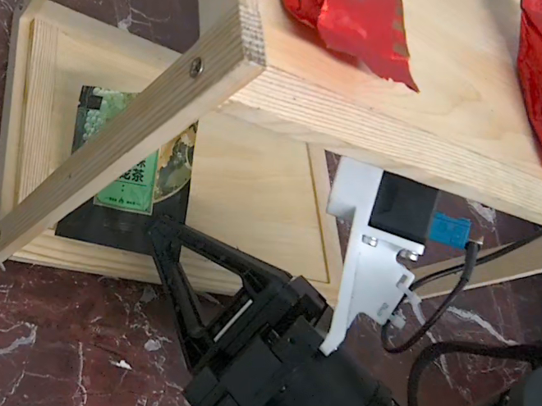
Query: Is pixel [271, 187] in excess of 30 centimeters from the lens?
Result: Yes.
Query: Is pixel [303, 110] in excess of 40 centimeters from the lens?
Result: No.
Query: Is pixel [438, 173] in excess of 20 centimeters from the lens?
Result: Yes.
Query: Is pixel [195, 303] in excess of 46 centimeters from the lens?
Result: No.
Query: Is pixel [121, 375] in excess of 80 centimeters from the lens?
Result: No.
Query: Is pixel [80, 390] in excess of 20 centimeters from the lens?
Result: Yes.
